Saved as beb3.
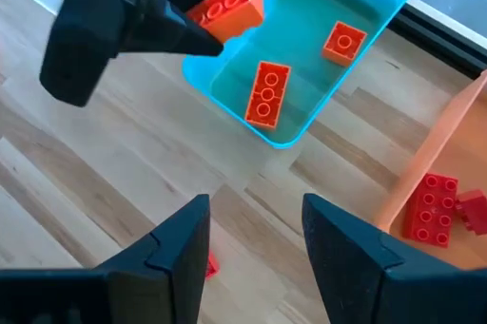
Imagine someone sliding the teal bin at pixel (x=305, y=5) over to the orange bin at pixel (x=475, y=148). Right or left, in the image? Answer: right
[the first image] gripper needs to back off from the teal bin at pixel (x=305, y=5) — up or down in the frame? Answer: down
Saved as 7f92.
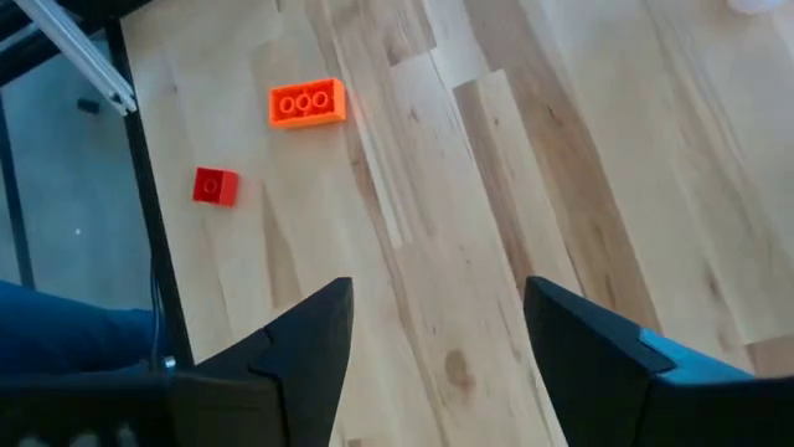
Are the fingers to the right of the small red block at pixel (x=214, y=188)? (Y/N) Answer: Y
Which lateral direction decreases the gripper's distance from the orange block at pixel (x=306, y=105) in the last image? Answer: left
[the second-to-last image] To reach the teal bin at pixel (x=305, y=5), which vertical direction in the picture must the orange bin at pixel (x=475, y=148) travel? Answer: up
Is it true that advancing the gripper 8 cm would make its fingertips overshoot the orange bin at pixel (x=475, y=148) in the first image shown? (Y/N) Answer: N
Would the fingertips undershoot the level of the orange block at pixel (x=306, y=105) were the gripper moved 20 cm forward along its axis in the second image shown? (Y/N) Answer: Y
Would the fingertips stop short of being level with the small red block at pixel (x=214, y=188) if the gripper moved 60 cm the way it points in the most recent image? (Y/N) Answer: N
